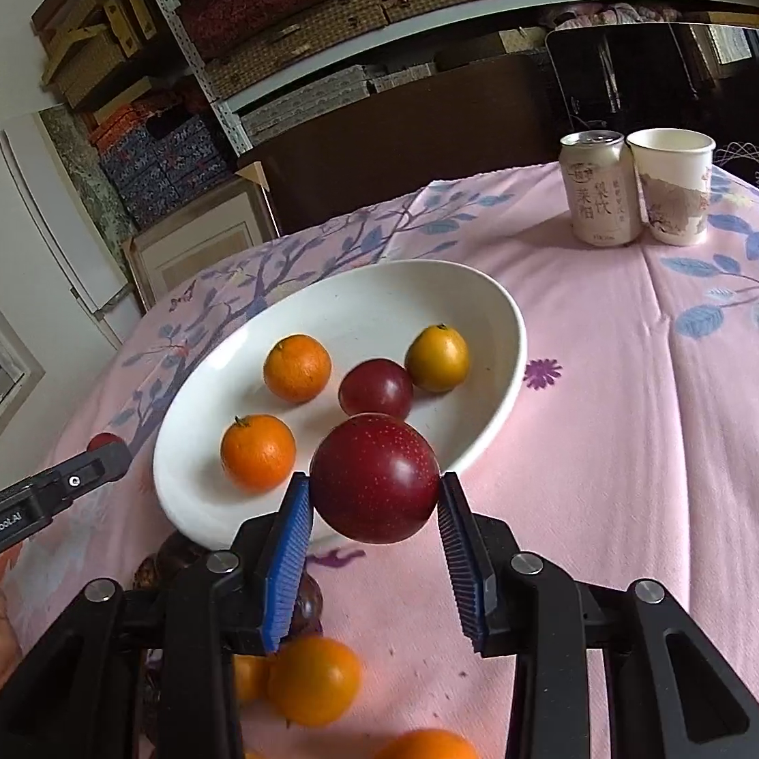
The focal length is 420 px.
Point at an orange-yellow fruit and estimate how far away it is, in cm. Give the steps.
Location: (258, 444)
Edges: (258, 414), (258, 492)
Apparent size = 492 - 414 = 78 px
Actual size ≈ 4.3 cm
Distance = focal length × actual size / apparent size = 420 × 4.3 / 78 = 23.2 cm
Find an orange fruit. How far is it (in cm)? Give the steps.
Location: (299, 364)
Edges: (282, 398), (312, 338)
Apparent size = √((312 - 282)² + (398 - 338)²) = 67 px
Actual size ≈ 4.5 cm
Distance = focal length × actual size / apparent size = 420 × 4.5 / 67 = 28.2 cm
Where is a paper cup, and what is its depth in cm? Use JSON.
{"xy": [671, 157], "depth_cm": 21.1}
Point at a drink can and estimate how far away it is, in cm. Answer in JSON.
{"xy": [595, 161], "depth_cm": 25.5}
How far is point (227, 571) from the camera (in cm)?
7.2
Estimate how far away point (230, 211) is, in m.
1.153
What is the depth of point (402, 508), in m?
0.109
